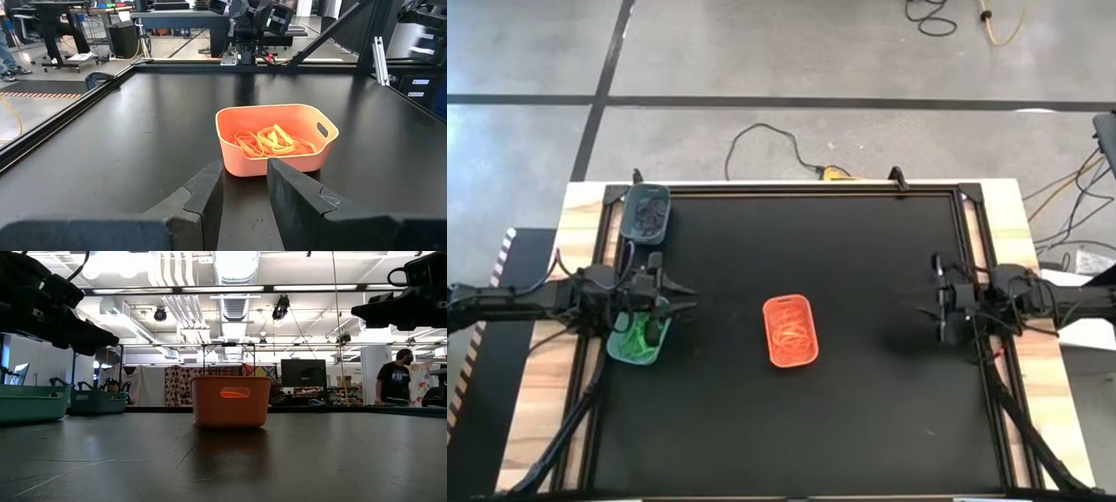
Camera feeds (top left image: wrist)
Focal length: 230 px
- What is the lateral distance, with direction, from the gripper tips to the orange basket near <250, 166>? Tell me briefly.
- Estimate: 20 mm right.
